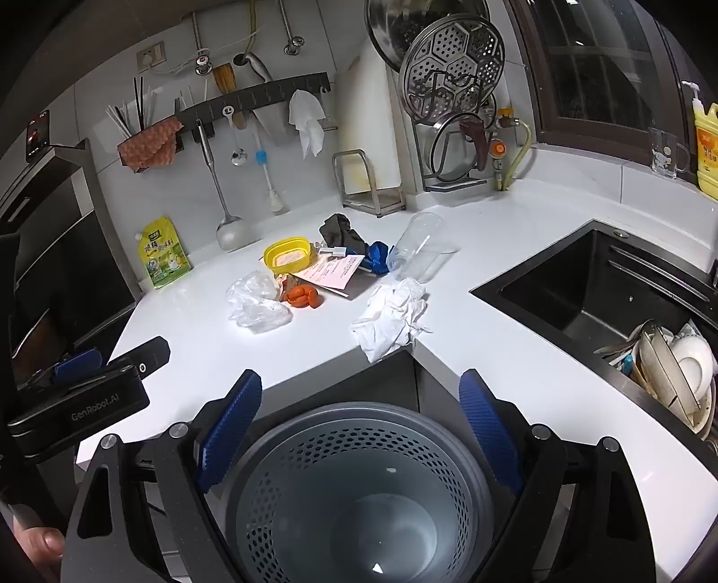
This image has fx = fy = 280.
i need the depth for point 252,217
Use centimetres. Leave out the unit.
70.8
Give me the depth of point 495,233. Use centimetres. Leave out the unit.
43.7
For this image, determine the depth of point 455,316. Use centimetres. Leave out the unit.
28.2
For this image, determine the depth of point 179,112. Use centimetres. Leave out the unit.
44.9
